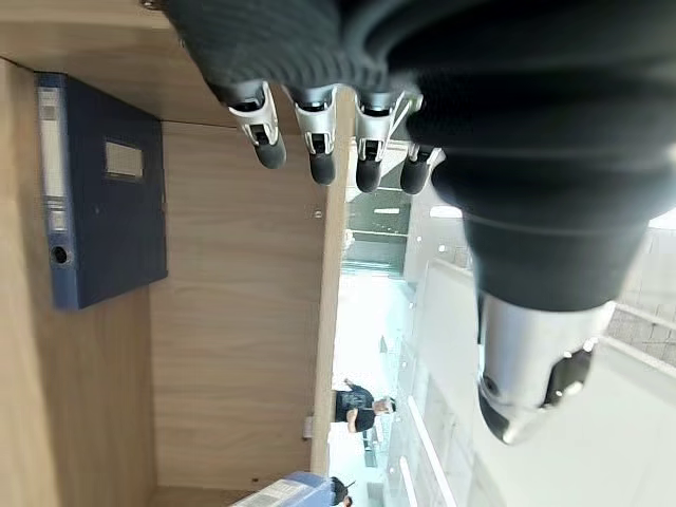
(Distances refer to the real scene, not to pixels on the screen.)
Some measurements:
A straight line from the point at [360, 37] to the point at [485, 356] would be 7.2 cm long.
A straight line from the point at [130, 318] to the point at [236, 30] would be 44.8 cm long.
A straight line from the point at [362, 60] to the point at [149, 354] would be 51.8 cm long.
